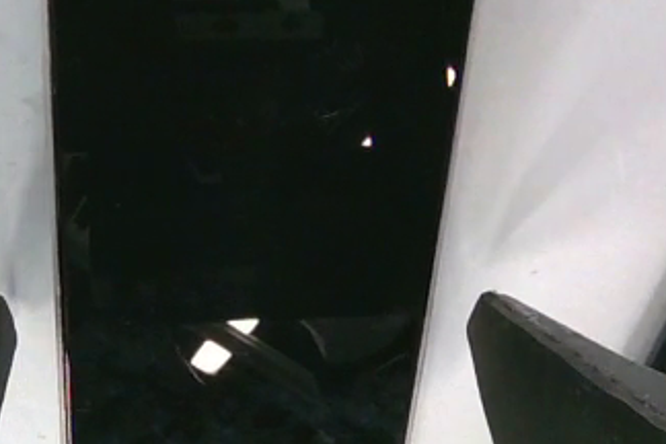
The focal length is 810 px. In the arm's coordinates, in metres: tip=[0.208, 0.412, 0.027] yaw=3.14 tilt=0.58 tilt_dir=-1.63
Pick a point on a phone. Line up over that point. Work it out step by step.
Phone: pixel (268, 157)
Where the gripper would land: (238, 301)
Error right in the picture ≈ 0.005 m
Error up in the picture ≈ 0.029 m
Picture right, in the arm's axes = (cos(yaw), sin(yaw)) = (cos(3.14), sin(3.14)) = (-1.000, 0.002)
Picture up, in the arm's axes = (-sin(yaw), cos(yaw)) = (-0.002, -1.000)
Move = error right * picture right + error up * picture up = 0.005 * (-1.000, 0.002) + 0.029 * (-0.002, -1.000) = (-0.005, -0.029) m
Target = tip + move = (0.208, 0.412) + (-0.005, -0.029) = (0.203, 0.383) m
Length of the move = sqrt((-0.005)^2 + (-0.029)^2) = 0.029 m
Lined up already (within 0.02 m)? 0.029 >= 0.02, so no
